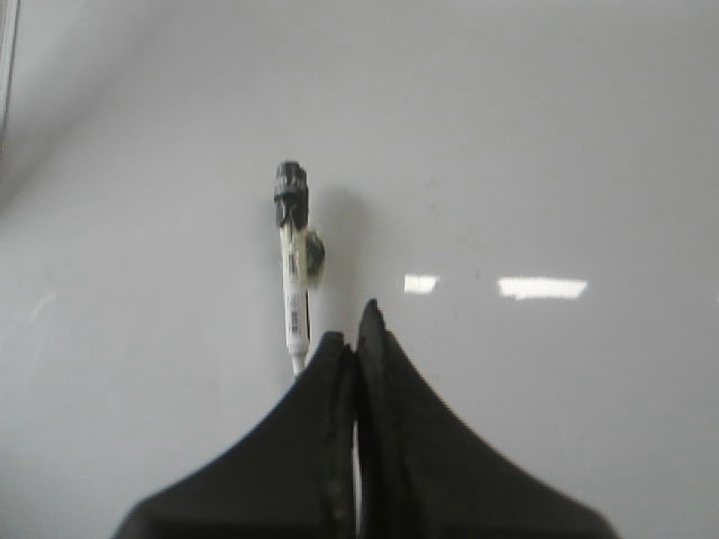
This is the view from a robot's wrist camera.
Which is farther out, the marker at pixel (294,270) or pixel (322,56)?
Pixel (322,56)
Estimate the distance that separates the marker at pixel (294,270) and pixel (443,35).
19.5 cm
Can you tell if pixel (451,355) is more than 20 cm away from the camera? Answer yes or no.
Yes
Say the depth of pixel (598,405).
34.4 cm
how far away is pixel (226,446) from the camera in this shot
34.4 cm
Find the depth of pixel (269,216).
36.5 cm
what is distance between pixel (322,56) and pixel (451,355)
22.0 cm
Range to pixel (630,281)?
35.7 cm
